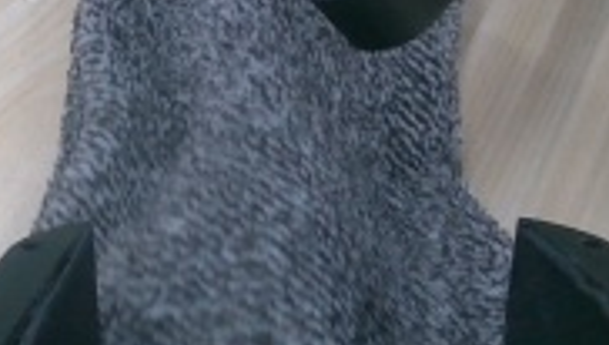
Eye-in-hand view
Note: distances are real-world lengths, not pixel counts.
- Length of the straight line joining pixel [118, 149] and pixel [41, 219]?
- 1.9 centimetres
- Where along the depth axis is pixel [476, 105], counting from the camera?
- 19.8 centimetres
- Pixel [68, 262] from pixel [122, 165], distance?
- 4.7 centimetres
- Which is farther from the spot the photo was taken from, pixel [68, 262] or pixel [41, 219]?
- pixel [41, 219]
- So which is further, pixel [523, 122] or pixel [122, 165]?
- pixel [523, 122]
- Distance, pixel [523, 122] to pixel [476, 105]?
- 1.3 centimetres
